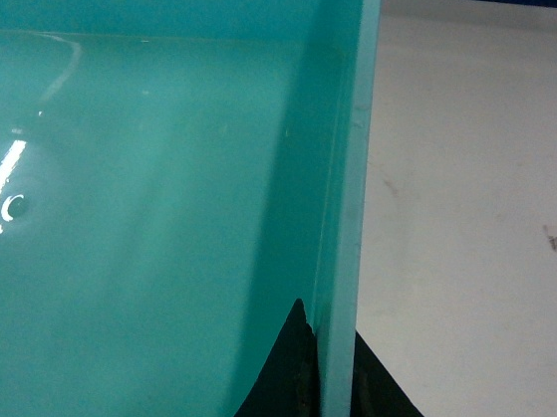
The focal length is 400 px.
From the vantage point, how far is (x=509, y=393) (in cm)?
21.4

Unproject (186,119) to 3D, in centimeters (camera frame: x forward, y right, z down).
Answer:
(19.8, -4.5, -4.4)

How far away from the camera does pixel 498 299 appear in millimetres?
240

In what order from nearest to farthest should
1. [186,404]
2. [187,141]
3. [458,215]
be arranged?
[186,404], [187,141], [458,215]

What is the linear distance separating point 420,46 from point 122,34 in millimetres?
248

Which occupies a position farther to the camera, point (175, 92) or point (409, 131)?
point (409, 131)

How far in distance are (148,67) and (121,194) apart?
0.07 metres

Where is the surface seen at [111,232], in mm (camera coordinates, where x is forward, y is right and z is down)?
(181, -76, 11)

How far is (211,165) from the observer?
18.8 cm

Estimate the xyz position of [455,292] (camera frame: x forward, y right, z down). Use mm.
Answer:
(242, 108, 51)

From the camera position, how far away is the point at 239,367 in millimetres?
154

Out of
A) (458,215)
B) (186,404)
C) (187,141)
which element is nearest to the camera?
(186,404)

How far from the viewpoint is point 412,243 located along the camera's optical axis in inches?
10.16

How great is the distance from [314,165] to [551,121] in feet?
0.77

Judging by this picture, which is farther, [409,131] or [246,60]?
[409,131]

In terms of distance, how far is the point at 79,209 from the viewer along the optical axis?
0.614 ft

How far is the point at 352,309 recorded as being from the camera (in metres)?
0.07

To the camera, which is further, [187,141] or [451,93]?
[451,93]

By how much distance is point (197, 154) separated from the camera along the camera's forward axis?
0.627 feet

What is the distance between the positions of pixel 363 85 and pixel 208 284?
0.11 meters

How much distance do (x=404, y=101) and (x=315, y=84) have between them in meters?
0.15

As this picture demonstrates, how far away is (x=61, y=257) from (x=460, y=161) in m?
0.26

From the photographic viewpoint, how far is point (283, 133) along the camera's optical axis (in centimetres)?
19.0
